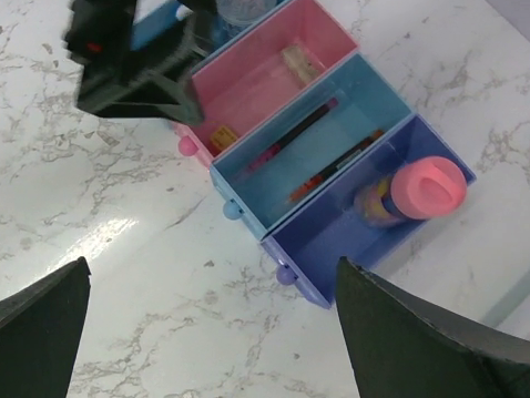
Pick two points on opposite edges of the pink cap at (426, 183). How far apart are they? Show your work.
Actual span ≈ 4.0 cm
Edges: (417, 160), (439, 215)
Span in pixels = √((439 - 417)² + (215 - 160)²) = 59 px
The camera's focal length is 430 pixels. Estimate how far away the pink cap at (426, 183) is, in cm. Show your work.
Distance from the camera = focal length · actual span / span in pixels = 430 · 4.0 / 59 = 29.2 cm
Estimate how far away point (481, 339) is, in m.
0.080
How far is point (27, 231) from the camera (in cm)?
43.8
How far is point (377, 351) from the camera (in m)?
0.111
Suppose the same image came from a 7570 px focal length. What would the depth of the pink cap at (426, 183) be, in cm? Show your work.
Distance from the camera = focal length · actual span / span in pixels = 7570 · 4.0 / 59 = 513.2 cm
